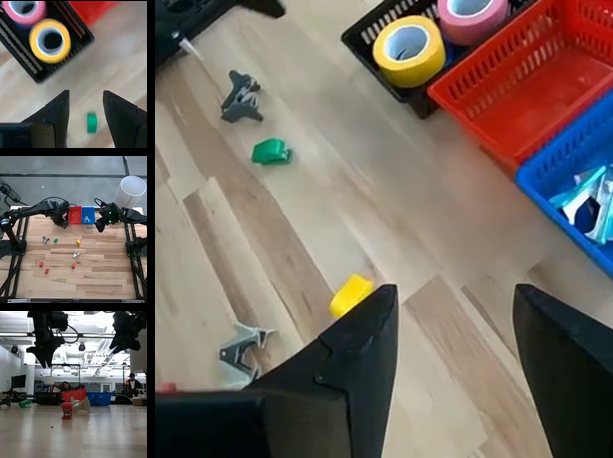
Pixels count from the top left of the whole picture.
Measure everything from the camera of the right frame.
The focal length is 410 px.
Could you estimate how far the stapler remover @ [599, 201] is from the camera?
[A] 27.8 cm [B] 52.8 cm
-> A
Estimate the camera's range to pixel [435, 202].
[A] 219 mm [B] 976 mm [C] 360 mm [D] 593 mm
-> C
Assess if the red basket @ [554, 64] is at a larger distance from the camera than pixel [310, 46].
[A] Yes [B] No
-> B
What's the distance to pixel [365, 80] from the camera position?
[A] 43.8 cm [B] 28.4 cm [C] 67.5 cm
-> A
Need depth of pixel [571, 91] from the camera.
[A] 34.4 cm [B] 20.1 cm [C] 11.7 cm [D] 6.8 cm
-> A
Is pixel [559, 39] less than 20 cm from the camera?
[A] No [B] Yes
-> A
